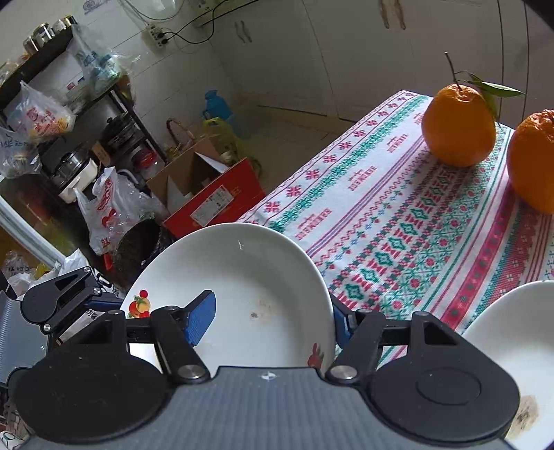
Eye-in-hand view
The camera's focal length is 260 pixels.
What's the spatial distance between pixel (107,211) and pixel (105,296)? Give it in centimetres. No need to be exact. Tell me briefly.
The straight-line distance between pixel (107,211) and pixel (105,296) is 97 cm.
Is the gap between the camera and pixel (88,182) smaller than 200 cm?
Yes.
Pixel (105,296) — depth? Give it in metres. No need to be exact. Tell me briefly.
Pixel (105,296) sits 0.19 m from the camera.
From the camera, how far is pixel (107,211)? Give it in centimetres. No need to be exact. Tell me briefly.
The distance from the camera to pixel (107,211) is 97 cm.
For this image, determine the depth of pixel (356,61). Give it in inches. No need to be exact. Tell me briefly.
Relative to the camera, pixel (356,61) sits at a depth of 31 in.
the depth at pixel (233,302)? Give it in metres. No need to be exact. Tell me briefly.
Pixel (233,302) appears at a camera distance of 0.17 m.
